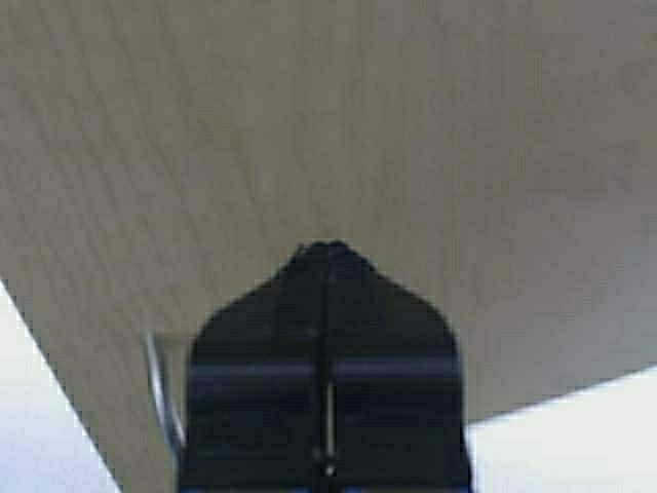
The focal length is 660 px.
**Question:** How far away from the viewer does the spot at pixel (x=594, y=405) sit?
**Answer:** 28.3 inches

**Question:** Please tell me the depth of the spot at pixel (x=578, y=431) as seen from the camera.
**Answer:** 27.3 inches

**Question:** Give an estimate of the distance between the spot at pixel (x=516, y=466) and the spot at pixel (x=629, y=422).
**Answer:** 5.6 inches

**Question:** How far apart are the spot at pixel (x=594, y=405) and the spot at pixel (x=576, y=427) in real space, point to point?
**Answer:** 1.5 inches

**Question:** Depth estimate for the spot at pixel (x=516, y=466), please.
**Answer:** 26.2 inches

**Question:** How far is the spot at pixel (x=578, y=431) to the spot at pixel (x=20, y=378)?
**Answer:** 23.8 inches

**Question:** I want to know how far the spot at pixel (x=20, y=378) is from the camera.
**Answer:** 28.3 inches

**Question:** Work out how far the spot at pixel (x=505, y=465) is from the camera's viewpoint.
**Answer:** 26.2 inches

